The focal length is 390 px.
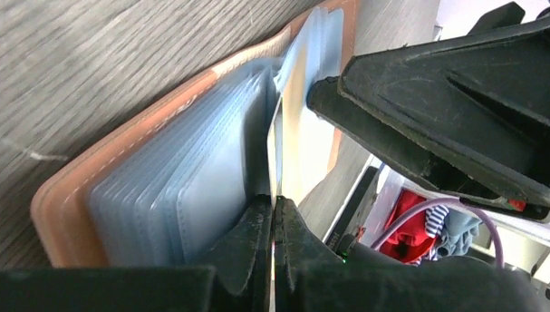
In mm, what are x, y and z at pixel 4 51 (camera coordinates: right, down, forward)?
(-44, -17, 63)

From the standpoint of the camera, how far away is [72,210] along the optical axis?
76 millimetres

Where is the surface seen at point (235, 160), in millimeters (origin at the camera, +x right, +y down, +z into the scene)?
(-11, 1, 106)

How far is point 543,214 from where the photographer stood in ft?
0.469

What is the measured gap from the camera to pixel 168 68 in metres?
0.097

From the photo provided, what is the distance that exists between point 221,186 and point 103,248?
30 millimetres

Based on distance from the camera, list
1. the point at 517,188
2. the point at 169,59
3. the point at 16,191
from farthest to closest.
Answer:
1. the point at 517,188
2. the point at 169,59
3. the point at 16,191

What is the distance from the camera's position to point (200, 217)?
8.9 cm

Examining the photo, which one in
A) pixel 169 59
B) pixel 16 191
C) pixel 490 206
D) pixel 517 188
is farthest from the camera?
pixel 490 206

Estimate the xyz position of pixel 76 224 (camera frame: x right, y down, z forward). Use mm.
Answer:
(-40, 14, 78)

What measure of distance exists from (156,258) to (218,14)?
65 millimetres

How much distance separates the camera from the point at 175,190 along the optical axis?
0.258 ft

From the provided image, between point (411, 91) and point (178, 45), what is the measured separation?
0.251 feet

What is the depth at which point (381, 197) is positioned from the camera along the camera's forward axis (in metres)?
0.479

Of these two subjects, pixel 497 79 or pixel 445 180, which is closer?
pixel 497 79

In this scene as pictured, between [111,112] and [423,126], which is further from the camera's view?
[423,126]

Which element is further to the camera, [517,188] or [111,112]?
[517,188]

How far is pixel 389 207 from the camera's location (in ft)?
1.990

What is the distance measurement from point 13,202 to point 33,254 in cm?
1.4

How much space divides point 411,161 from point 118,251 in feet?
0.448

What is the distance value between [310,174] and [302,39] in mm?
79

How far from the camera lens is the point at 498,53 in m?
0.134

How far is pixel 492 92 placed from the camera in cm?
12.9
